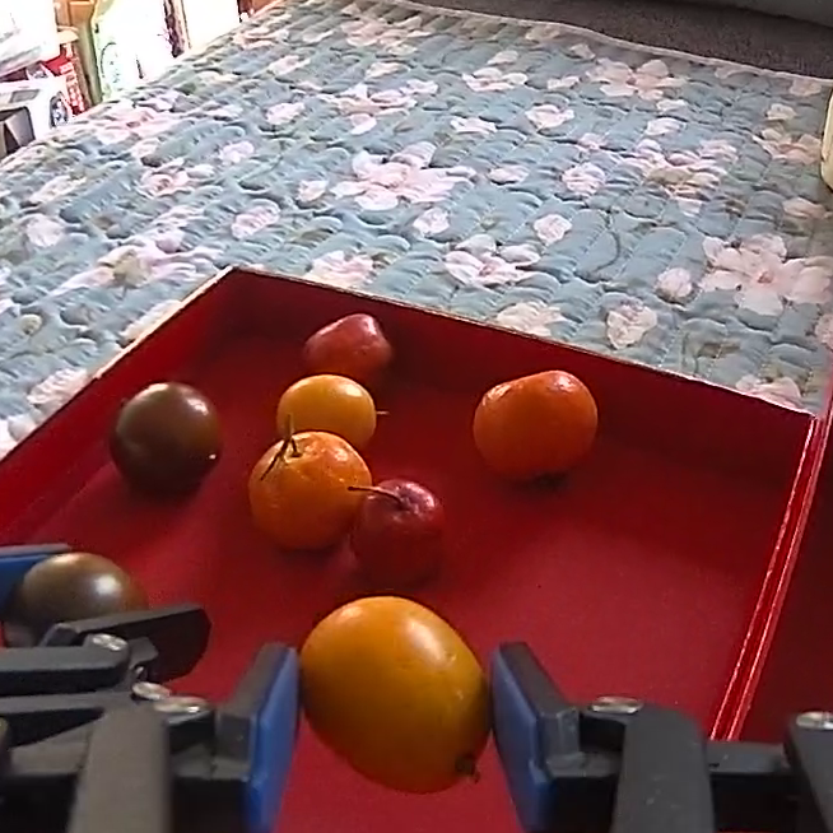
### For a 1.8cm opening, is the tangerine located at x=306, y=487 narrow enough?
no

### Give me the width of the orange tomato located at x=539, y=424, please.
4.1cm

### Could you estimate how far the floral bedspread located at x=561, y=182 is from the camera?
48.7cm

### How far from the camera would you say the orange tomato located at x=539, y=424 is?
30.5cm

### Distance, the floral bedspread located at x=561, y=182 to the tangerine located at x=306, y=487?
27.2cm

